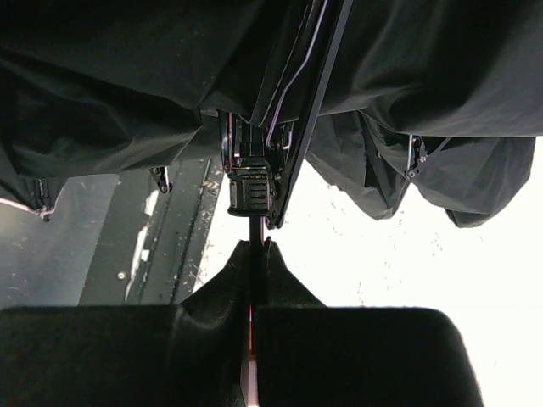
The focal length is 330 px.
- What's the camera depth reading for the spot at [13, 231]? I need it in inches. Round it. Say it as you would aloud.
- eighteen inches
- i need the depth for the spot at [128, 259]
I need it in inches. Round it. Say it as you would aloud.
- nineteen inches
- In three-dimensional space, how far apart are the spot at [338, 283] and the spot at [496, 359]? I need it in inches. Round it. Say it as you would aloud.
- twelve inches
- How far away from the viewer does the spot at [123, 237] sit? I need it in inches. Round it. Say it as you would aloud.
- nineteen inches
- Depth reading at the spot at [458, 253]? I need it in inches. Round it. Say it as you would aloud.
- twenty-three inches
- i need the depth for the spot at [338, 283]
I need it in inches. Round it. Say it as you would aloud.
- twenty-one inches
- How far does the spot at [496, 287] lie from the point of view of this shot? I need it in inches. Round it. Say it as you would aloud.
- twenty-three inches
